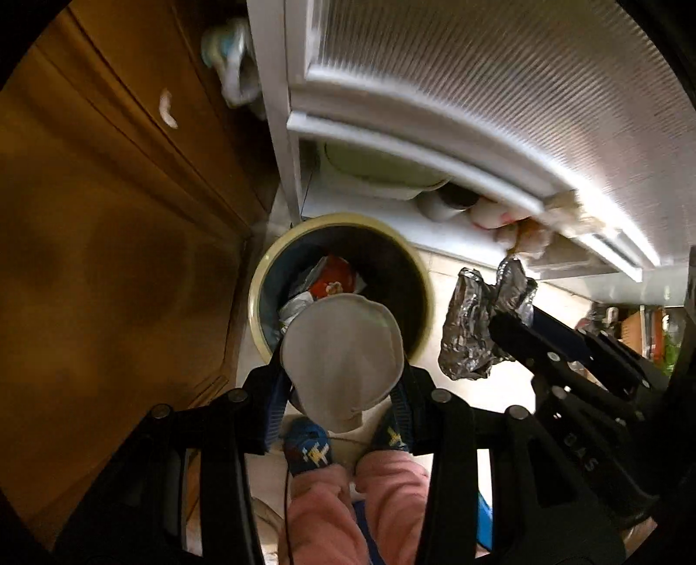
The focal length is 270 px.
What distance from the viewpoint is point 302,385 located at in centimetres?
9.5

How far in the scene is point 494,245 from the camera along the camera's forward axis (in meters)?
0.60

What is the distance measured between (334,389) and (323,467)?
590 millimetres

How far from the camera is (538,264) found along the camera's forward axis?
1.817 feet

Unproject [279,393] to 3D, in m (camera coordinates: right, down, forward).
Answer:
(-0.024, 0.045, 0.097)

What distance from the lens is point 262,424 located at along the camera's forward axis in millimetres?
73

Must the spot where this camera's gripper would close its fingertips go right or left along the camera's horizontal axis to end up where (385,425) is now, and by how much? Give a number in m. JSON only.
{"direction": "right", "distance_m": 0.106}

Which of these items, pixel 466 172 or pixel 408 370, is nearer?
pixel 408 370

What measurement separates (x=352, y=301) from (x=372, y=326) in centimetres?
1.2

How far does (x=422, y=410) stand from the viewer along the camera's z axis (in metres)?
0.08

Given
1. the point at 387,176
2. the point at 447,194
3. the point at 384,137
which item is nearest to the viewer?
the point at 384,137

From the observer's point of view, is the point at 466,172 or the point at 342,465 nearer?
the point at 466,172

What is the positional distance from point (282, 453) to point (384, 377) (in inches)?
26.68

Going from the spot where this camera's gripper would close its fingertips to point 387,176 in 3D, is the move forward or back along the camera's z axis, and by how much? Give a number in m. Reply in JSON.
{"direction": "forward", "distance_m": 0.241}

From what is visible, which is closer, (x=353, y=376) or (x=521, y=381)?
(x=353, y=376)

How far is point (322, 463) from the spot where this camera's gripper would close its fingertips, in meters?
0.57

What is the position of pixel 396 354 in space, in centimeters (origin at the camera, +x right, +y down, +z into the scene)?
(2.0, 2.8, 9.7)

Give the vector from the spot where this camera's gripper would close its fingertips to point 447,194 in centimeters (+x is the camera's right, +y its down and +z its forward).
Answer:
(19.9, -19.4, 33.6)

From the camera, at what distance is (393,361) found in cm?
9.6

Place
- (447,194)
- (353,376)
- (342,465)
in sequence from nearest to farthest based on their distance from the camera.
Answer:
(353,376) → (447,194) → (342,465)

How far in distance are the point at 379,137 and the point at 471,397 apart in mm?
745

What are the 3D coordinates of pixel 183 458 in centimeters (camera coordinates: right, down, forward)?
(-5.1, 5.8, 6.1)

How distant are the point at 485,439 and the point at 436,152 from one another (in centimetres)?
21.3

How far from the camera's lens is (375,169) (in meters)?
0.36

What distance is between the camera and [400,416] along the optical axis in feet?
0.29

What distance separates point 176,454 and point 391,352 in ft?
0.27

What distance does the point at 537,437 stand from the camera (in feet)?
0.17
